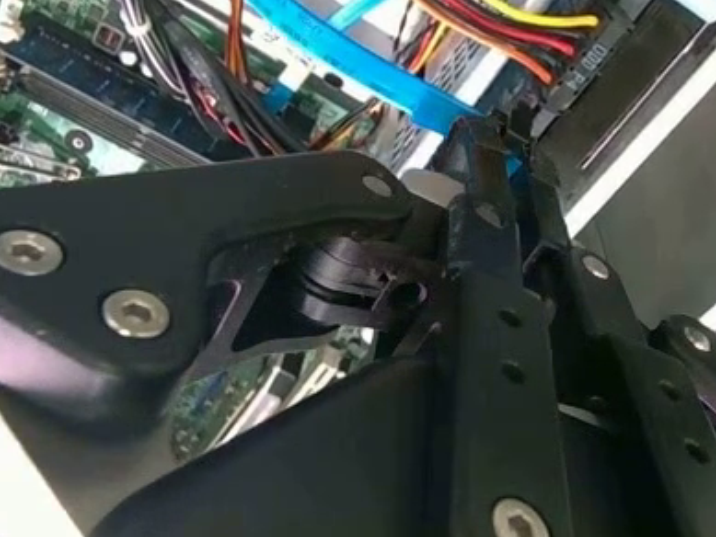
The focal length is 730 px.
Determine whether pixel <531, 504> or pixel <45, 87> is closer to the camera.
pixel <531, 504>
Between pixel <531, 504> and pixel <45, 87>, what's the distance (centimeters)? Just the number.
29.1
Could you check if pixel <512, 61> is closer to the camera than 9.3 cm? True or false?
false
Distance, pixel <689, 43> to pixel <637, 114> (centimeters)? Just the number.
1.9
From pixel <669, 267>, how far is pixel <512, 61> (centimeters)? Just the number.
10.8
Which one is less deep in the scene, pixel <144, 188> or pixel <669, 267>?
pixel <144, 188>
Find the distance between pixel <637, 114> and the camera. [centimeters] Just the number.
15.8
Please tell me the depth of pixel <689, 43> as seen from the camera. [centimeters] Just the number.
14.6
